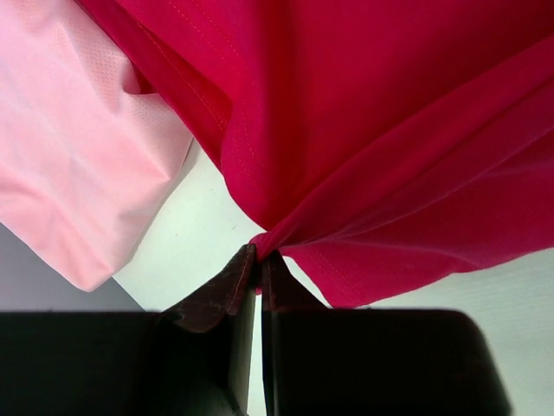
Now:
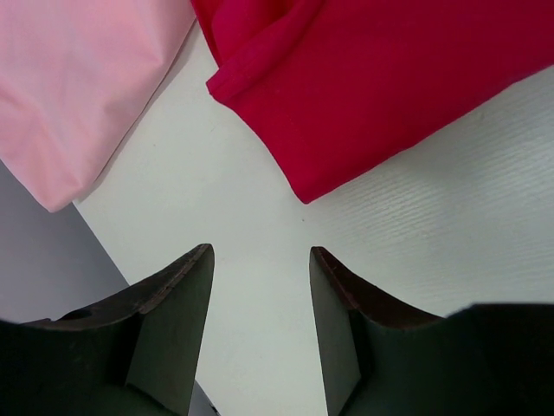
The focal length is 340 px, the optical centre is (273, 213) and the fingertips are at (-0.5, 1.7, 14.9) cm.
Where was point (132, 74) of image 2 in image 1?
[140, 188]
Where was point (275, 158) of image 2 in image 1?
[310, 277]
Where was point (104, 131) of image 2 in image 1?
[122, 232]
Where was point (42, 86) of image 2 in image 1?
[54, 186]
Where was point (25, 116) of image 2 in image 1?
[45, 209]
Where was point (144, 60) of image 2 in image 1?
[151, 176]
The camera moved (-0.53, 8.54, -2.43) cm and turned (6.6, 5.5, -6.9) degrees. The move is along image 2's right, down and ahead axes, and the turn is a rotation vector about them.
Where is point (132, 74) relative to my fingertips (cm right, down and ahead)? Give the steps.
In image 1: (140, 188)
Lens distortion: small
Corrected for the turn = (140, 188) rotated by (-6.6, -5.5, 6.9) degrees = (103, 208)
Parallax in y = 208 − 74 = 134 px
Pixels from centre = 208 − 213 = -5 px
Depth = (focal length × move down − pixels from centre × move ahead) ÷ parallax = (340 × 8.54 − (-5) × (-2.43)) ÷ 134 = (2903.6 − 12.15) ÷ 134 = 2891.45 ÷ 134 = 21.6 cm
Right of the camera ≈ -9.0 cm
Down from the camera ≈ -9.0 cm
Offset = (right, down, depth) − fingertips = (-9.0, -9.0, 21.6) − (-0.5, 1.7, 14.9) = (-8.5, -10.7, 6.7) cm
Would closing now pinch that exact spot? no
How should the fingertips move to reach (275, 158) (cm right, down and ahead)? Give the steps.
In image 1: (310, 277)
Lens distortion: small
Corrected for the turn = (310, 277) rotated by (-6.6, -5.5, 6.9) degrees = (267, 320)
Parallax in y = 320 − 158 = 162 px
Pixels from centre = 320 − 213 = 107 px
Depth = (focal length × move down − pixels from centre × move ahead) ÷ parallax = (340 × 8.54 − 107 × (-2.43)) ÷ 162 = (2903.6 − (-260.01)) ÷ 162 = 3163.61 ÷ 162 = 19.5 cm
Right of the camera = (x − centre x) × depth ÷ focal length = (275 − 273) × 19.5 ÷ 340 = 0.1 cm
Down from the camera = (y − centre y) × depth ÷ focal length = (158 − 213) × 19.5 ÷ 340 = -3.2 cm
Offset = (right, down, depth) − fingertips = (0.1, -3.2, 19.5) − (-0.5, 1.7, 14.9) = (0.6, -4.9, 4.6) cm
Would closing now pinch that exact spot? no
